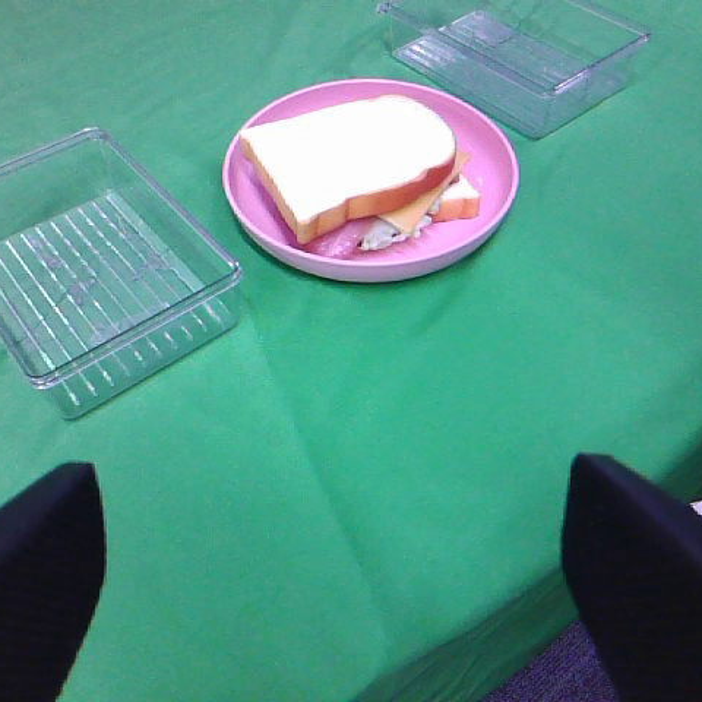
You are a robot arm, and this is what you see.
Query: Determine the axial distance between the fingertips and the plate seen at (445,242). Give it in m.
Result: 0.385
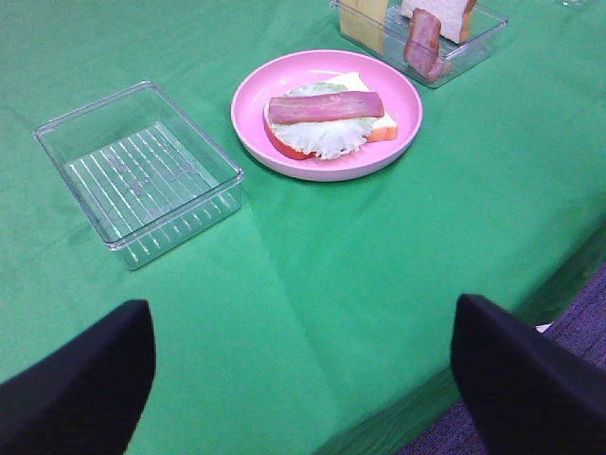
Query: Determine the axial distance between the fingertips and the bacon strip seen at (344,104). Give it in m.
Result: 0.419
